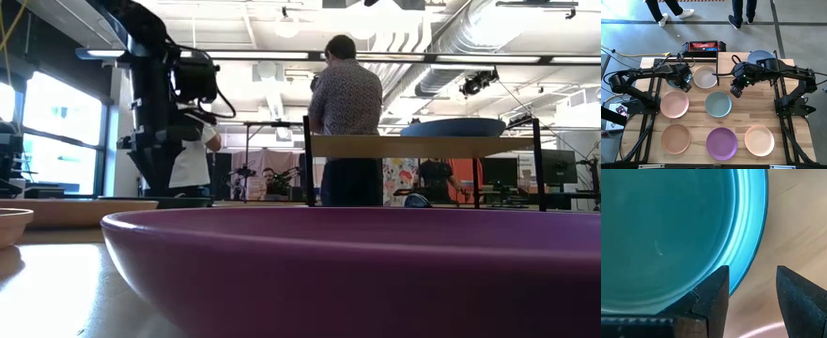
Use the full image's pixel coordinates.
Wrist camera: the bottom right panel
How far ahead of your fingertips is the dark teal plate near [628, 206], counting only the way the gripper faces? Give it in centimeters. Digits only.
4.7

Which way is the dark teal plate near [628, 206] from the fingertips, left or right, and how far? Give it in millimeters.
left: 88

